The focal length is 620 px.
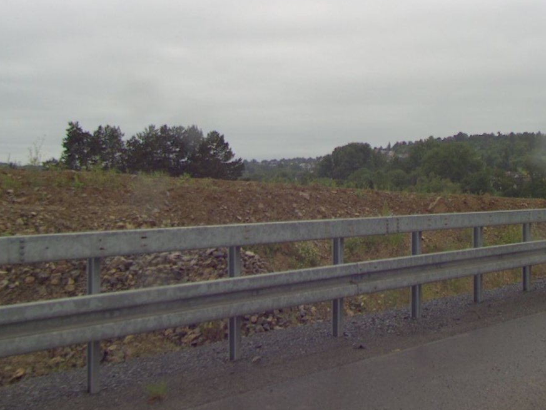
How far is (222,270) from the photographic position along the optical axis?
933 centimetres

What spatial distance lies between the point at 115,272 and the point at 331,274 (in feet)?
20.2

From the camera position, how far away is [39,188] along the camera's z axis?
12.2 metres

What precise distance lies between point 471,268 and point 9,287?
19.9ft

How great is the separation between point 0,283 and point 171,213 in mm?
4860

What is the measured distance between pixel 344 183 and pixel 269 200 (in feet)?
14.6

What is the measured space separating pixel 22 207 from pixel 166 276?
382 centimetres

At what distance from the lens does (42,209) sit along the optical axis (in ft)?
37.2

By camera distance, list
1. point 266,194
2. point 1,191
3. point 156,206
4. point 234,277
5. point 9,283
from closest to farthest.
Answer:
point 9,283 → point 234,277 → point 1,191 → point 156,206 → point 266,194

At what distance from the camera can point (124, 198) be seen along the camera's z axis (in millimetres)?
13026

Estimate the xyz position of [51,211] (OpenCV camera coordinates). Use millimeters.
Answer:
(-4054, 105, 11418)

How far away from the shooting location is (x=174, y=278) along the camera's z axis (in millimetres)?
8902

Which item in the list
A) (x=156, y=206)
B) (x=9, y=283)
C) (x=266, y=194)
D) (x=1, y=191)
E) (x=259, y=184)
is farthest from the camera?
(x=259, y=184)

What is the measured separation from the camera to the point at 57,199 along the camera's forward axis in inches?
471

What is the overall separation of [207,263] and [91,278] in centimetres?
170

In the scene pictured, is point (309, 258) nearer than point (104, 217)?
No

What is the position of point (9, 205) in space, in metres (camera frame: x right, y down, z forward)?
(-4.66, 0.01, 11.00)

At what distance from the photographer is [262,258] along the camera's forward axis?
1087 centimetres

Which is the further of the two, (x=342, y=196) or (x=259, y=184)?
(x=342, y=196)

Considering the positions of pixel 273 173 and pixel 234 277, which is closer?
pixel 234 277

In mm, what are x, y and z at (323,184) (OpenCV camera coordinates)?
(1473, -594, 18254)

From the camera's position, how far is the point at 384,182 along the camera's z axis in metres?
20.2

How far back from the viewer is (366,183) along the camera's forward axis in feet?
64.5
